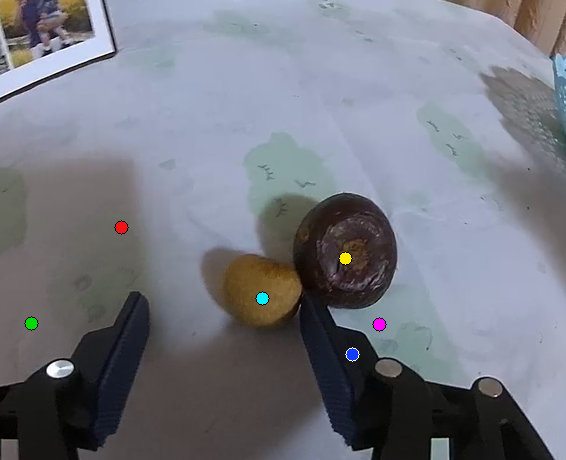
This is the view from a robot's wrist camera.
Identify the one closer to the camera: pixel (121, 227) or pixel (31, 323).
Pixel (31, 323) is closer.
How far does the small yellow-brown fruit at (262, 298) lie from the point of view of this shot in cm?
Its depth is about 11.6 cm.
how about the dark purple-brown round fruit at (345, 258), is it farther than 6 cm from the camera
yep
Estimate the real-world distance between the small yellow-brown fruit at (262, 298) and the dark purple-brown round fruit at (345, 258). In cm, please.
Approximately 3.3 cm.
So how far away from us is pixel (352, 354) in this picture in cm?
About 8.8 cm from the camera.
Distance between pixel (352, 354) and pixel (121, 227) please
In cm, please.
It's about 11.0 cm.
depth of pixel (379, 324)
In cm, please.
I'd estimate 13.6 cm.
